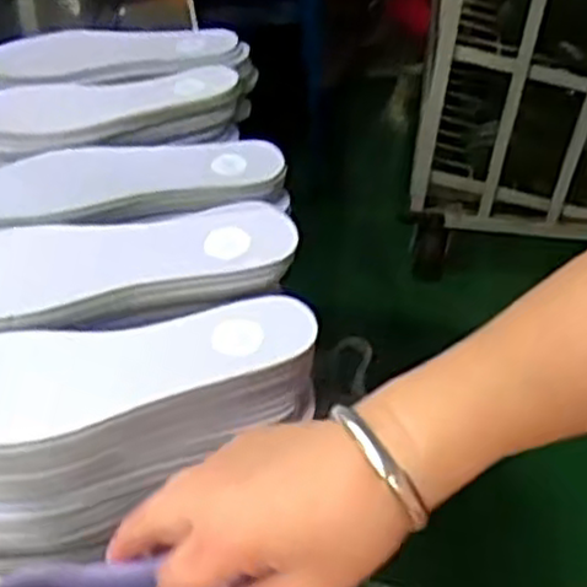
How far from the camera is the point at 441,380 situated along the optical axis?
316 millimetres

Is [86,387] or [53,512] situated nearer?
[53,512]

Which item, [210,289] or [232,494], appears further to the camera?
[210,289]

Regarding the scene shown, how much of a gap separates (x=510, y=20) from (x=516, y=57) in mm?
59

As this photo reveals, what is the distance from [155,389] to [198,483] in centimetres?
22.3

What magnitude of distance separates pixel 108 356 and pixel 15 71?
328 millimetres

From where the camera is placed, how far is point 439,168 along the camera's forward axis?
172.2 centimetres

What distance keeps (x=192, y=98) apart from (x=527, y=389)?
18.55 inches

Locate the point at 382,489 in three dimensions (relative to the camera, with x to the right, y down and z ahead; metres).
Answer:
(0.031, 0.069, 0.296)

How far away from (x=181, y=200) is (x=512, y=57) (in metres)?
1.067

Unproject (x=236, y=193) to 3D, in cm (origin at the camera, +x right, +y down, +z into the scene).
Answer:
(-4.3, -7.2, 63.7)

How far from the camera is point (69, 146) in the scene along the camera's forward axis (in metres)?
0.675

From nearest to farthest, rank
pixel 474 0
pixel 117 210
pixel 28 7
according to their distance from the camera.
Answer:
1. pixel 117 210
2. pixel 28 7
3. pixel 474 0

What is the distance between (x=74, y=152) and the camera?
0.673 m

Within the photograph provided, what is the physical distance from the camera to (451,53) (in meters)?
1.580

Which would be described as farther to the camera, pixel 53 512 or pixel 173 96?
pixel 173 96

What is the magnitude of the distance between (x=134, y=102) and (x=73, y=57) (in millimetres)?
80

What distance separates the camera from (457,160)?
172.0 centimetres

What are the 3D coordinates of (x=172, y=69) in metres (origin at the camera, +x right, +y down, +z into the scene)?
(-0.103, -0.185, 0.733)

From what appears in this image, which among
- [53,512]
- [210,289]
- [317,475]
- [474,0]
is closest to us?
[317,475]

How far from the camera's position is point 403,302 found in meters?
1.822

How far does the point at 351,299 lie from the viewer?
1798mm

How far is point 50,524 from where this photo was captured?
0.432m
